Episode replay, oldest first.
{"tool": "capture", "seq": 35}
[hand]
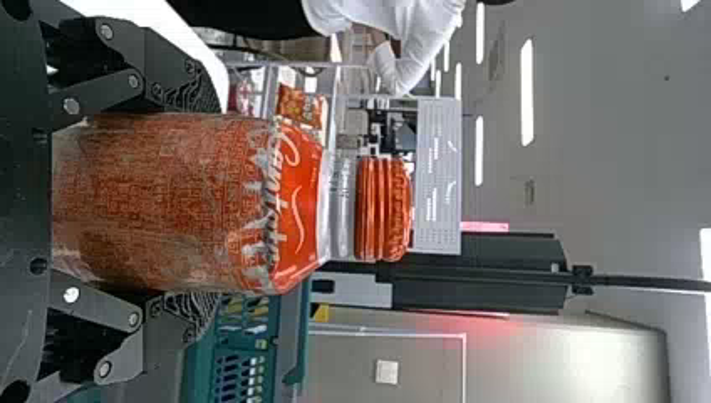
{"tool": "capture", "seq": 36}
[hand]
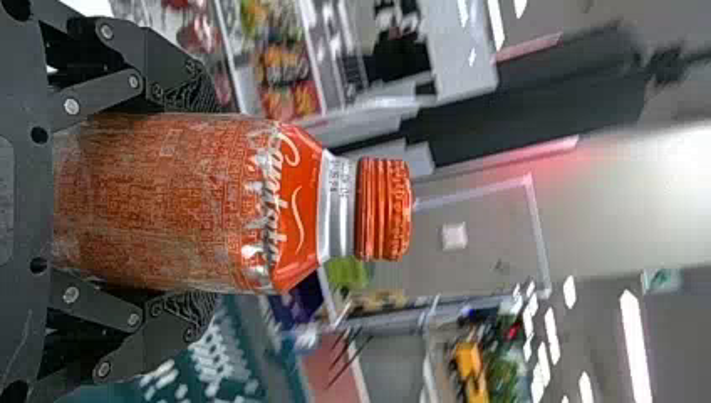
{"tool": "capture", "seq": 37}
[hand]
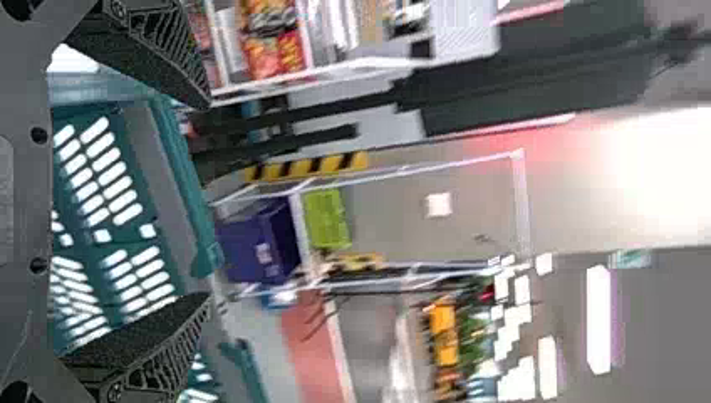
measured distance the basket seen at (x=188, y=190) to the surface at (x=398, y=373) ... 12.6 feet
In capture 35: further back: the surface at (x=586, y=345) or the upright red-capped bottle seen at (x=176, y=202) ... the surface at (x=586, y=345)
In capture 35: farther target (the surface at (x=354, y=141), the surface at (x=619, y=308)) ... the surface at (x=619, y=308)
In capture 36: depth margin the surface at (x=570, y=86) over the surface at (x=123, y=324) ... 3.3 feet
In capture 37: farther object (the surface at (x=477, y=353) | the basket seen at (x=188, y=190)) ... the surface at (x=477, y=353)
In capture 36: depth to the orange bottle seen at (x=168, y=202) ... 0.4 feet
